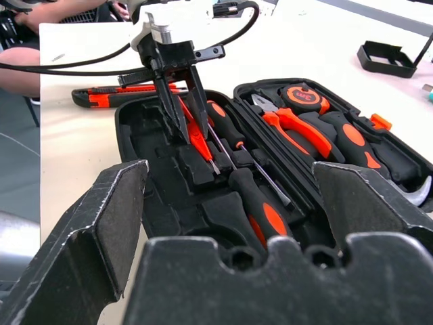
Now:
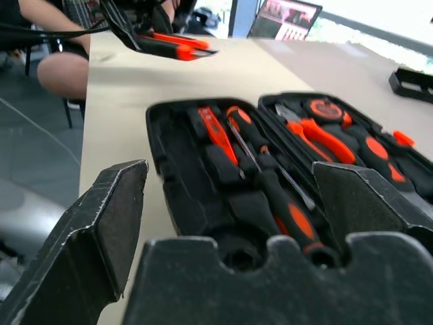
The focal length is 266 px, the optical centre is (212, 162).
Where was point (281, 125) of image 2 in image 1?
[256, 117]
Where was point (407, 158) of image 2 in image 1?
[384, 143]
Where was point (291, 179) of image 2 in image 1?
[267, 174]
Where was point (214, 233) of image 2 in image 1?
hidden
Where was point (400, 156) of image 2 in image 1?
[376, 141]
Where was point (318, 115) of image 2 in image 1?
[296, 103]
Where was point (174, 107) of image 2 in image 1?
[145, 105]
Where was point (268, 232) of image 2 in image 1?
[243, 235]
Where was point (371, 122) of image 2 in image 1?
[349, 107]
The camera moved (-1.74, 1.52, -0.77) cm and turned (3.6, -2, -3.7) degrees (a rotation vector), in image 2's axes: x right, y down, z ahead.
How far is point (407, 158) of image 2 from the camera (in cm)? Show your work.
Same point in image 1: (384, 143)
Lens distortion: small
Corrected for the turn = (384, 143) rotated by (-3.6, 2, 3.7) degrees = (398, 171)
Disparity in y = 171 - 158 = 13 px
Pixels from centre = 171 - 162 = 9 px
Depth = (focal length * move down - pixels from centre * move ahead) / disparity = (266 * 1.52 - 9 * (-0.77)) / 13 = (404.32 - (-6.93)) / 13 = 411.25 / 13 = 31.6 cm
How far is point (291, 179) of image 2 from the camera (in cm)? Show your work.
Same point in image 1: (267, 174)
Lens distortion: small
Corrected for the turn = (267, 174) rotated by (-3.6, 2, 3.7) degrees = (276, 195)
Disparity in y = 195 - 179 = 16 px
Pixels from centre = 195 - 162 = 33 px
Depth = (focal length * move down - pixels from centre * move ahead) / disparity = (266 * 1.52 - 33 * (-0.77)) / 16 = (404.32 - (-25.41)) / 16 = 429.73 / 16 = 26.9 cm
